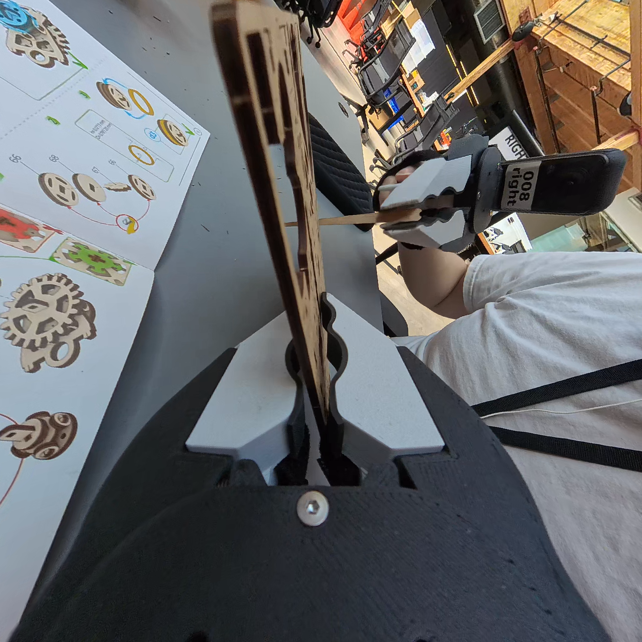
**What's the range from the camera to the spot at (14, 58)? Measure in cm. Digits only.**
13.7

**So which is further, the thin wooden stick at (340, 219) or the spot at (56, 149)?**
thin wooden stick at (340, 219)

**How far apart, point to point, are the grey table at (215, 278) and the instruction sheet at (87, 167)? Measure in cm. Digits only.**
8.3

**Determine the distance from the spot at (402, 457) to the thin wooden stick at (340, 219). Measure in cm. Digits only.**
16.7

**What's the distance to the instruction sheet at (87, 167) from the camera position? Measure in cm. Digits only.**
14.0

**the depth at the grey table at (215, 278)? Measure in cm. Digits only.**
17.8

**Between the spot at (431, 323) and the spot at (157, 328), which is nearer the lens?**
spot at (157, 328)

**Estimate the camera's range to the spot at (402, 457). Measure in cm. Digits only.**
6.2

